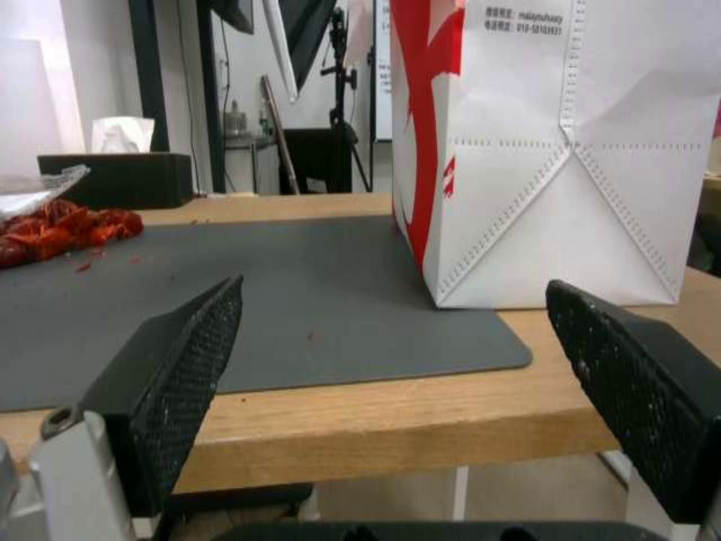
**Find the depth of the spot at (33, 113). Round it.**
70 cm

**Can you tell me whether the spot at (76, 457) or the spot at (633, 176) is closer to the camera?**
the spot at (76, 457)

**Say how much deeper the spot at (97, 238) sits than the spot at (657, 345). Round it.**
39 cm

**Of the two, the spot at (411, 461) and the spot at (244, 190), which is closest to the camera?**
the spot at (411, 461)

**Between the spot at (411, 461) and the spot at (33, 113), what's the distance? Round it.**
89 cm

